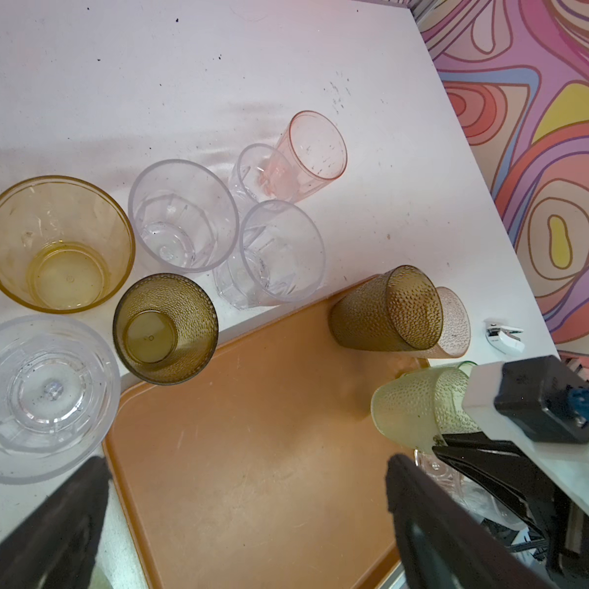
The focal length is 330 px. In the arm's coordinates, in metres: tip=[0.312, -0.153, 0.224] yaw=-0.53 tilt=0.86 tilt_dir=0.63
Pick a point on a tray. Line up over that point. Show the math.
Tray: at (250, 455)
Where the gripper would land: (136, 425)
Error right in the picture ~ 0.105 m
Error up in the picture ~ -0.028 m
Picture right, in the arm's axes = (cos(yaw), sin(yaw)) = (cos(-0.53), sin(-0.53)) = (0.863, -0.506)
Picture up, in the arm's axes = (-sin(yaw), cos(yaw)) = (0.506, 0.863)
Move = error right * picture right + error up * picture up = 0.105 * (0.863, -0.506) + (-0.028) * (0.506, 0.863) = (0.076, -0.077) m
Goal = tip + move = (0.312, -0.153) + (0.076, -0.077) = (0.388, -0.230) m
Distance to move = sqrt(0.076**2 + (-0.077)**2) = 0.108 m
Already lined up (within 0.02 m)? 0.108 >= 0.02, so no
